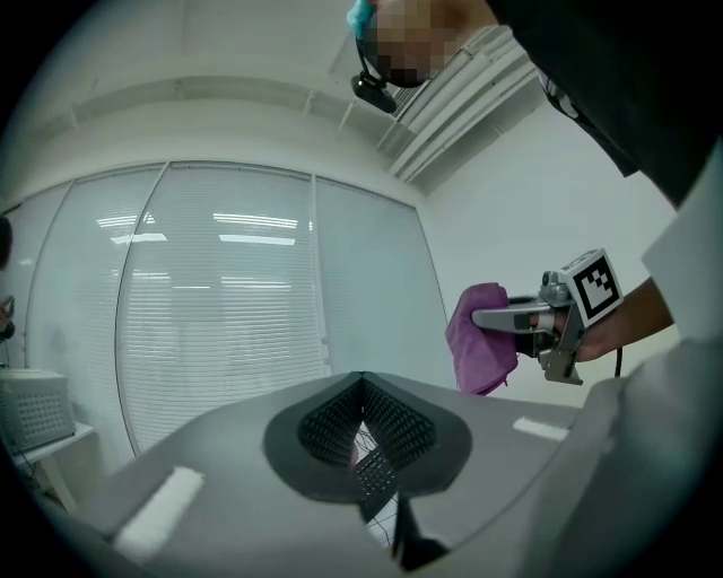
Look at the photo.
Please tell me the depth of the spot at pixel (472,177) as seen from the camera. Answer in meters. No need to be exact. 1.25 m
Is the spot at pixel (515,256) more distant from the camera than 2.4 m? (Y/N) N
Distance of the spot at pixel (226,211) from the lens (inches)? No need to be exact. 29 in
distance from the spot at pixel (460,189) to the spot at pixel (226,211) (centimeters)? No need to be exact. 187 cm
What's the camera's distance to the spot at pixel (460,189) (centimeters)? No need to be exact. 136 cm
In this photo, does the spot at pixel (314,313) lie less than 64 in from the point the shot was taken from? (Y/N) Y
